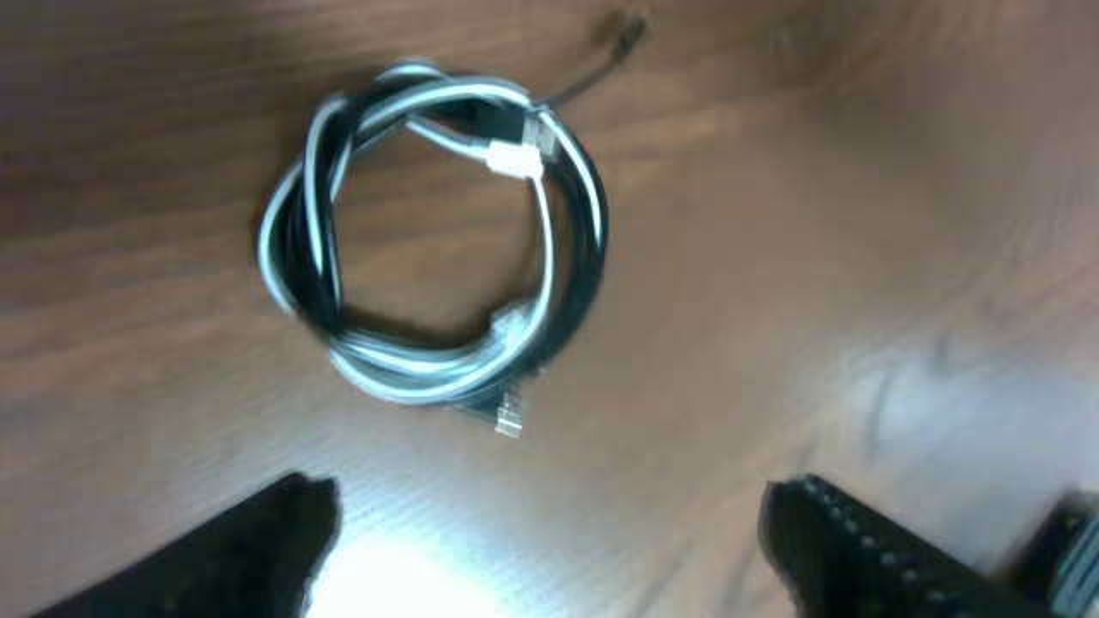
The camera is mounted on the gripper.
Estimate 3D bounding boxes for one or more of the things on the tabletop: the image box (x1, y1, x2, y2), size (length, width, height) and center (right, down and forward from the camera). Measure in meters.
1. coiled cable: [258, 60, 608, 436], [0.129, 0.124, 0.023], [-0.039, -0.027, 0.221] m

